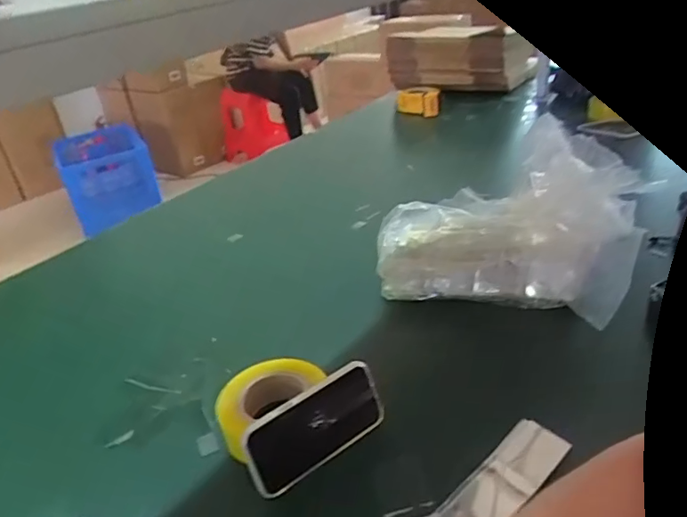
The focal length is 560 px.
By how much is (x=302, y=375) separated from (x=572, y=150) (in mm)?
548

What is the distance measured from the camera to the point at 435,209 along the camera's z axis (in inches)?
40.28

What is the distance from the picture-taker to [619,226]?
2.692 ft

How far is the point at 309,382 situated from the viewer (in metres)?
0.701

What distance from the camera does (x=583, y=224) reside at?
0.932 metres

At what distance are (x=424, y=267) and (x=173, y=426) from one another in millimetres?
434

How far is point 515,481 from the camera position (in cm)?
57.5

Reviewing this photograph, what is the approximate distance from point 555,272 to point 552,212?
0.144m

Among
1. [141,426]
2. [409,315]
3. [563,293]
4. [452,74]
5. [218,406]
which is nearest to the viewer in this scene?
[218,406]

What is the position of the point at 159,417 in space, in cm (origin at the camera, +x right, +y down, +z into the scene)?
(-23.2, 20.0, 70.2)

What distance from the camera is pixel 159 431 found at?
67.9cm

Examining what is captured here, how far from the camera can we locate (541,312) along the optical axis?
82.2 centimetres

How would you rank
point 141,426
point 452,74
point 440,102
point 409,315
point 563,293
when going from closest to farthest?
point 141,426 < point 563,293 < point 409,315 < point 440,102 < point 452,74

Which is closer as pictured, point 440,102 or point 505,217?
point 505,217

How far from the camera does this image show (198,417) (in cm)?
68.6

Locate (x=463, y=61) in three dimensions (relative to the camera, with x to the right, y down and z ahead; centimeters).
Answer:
(54.1, -89.2, 251.7)

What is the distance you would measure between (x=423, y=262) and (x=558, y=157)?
0.883ft

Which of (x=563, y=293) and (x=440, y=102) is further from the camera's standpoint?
(x=440, y=102)

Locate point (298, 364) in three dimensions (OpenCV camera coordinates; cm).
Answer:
(-5.8, 13.5, 71.5)

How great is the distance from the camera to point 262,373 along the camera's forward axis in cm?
70.0

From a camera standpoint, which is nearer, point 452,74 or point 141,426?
point 141,426

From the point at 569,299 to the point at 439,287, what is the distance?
7.43 inches

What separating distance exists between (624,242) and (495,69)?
2.142 metres
